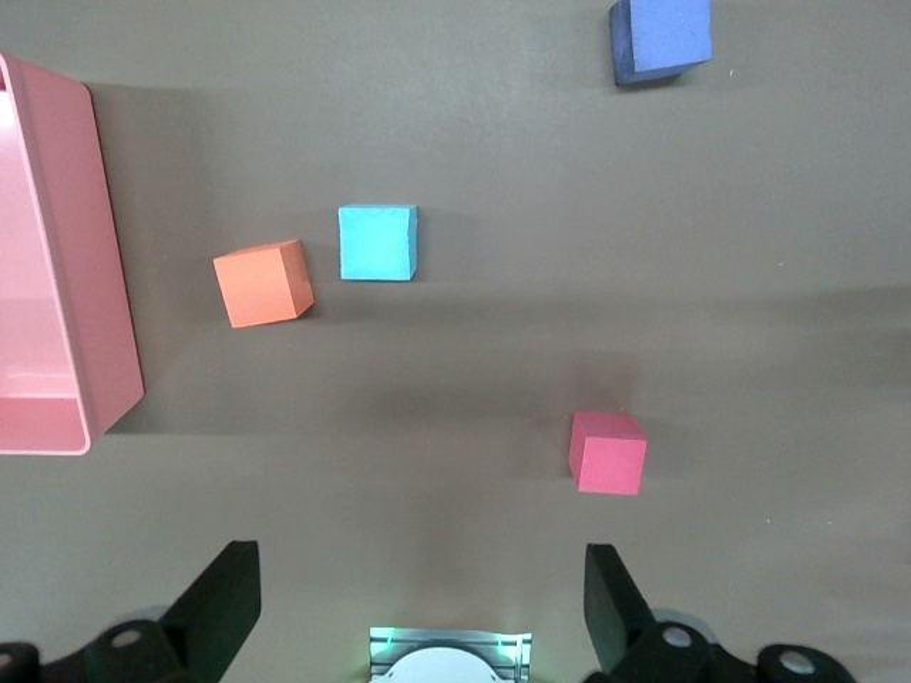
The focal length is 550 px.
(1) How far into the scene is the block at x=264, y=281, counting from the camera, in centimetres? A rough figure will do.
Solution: 47 cm.
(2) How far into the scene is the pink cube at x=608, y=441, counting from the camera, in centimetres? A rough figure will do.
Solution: 51 cm.
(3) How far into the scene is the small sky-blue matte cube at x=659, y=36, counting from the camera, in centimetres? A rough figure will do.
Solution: 41 cm.
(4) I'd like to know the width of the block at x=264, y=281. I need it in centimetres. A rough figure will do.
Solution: 8 cm.
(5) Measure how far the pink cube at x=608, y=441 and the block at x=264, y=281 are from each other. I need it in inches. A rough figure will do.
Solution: 13 in.
